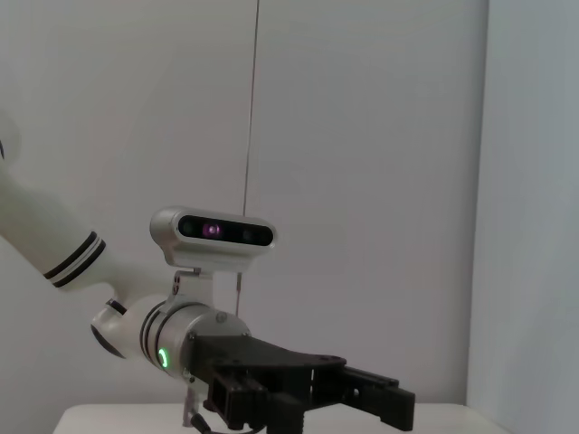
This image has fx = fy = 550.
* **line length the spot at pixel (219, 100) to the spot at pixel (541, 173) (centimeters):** 43
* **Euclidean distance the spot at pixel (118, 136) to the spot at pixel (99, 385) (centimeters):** 33
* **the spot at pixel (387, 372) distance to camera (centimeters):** 83
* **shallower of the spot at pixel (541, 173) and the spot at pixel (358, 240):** spot at pixel (541, 173)
